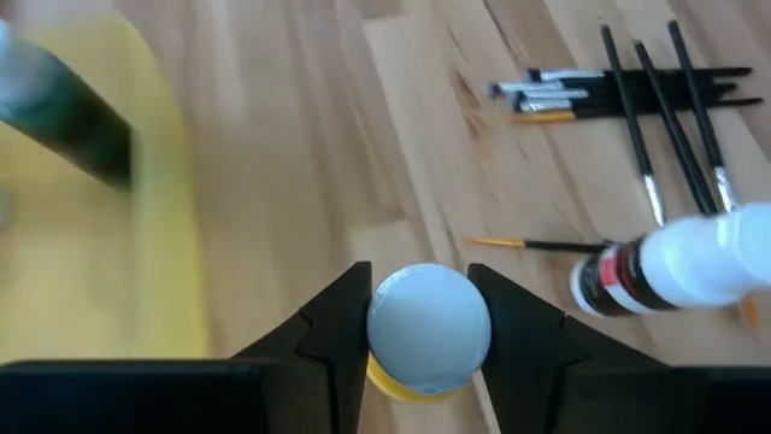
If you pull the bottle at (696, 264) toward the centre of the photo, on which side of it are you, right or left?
left
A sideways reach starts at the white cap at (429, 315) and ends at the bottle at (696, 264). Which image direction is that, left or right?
right
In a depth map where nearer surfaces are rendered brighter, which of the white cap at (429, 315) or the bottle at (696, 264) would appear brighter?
the white cap
